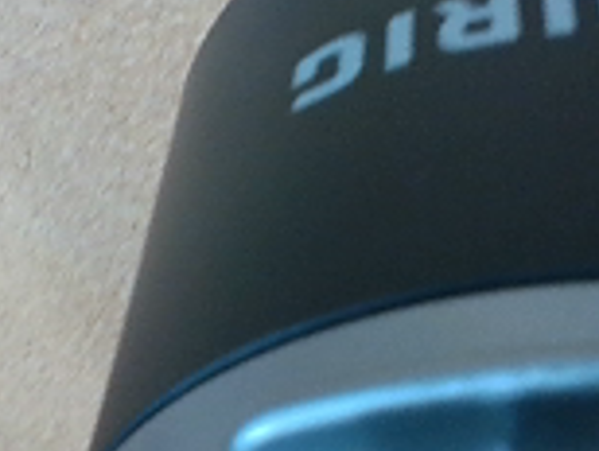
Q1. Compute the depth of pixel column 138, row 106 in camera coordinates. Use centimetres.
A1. Approximately 43.2cm.

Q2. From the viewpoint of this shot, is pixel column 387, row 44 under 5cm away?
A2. No.

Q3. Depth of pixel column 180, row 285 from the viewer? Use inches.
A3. Approximately 4.8in.

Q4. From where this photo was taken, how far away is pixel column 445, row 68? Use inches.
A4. Approximately 4.6in.

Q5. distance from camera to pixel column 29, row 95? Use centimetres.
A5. Approximately 43.3cm.

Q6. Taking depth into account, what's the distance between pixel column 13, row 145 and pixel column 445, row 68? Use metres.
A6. Approximately 0.356m.

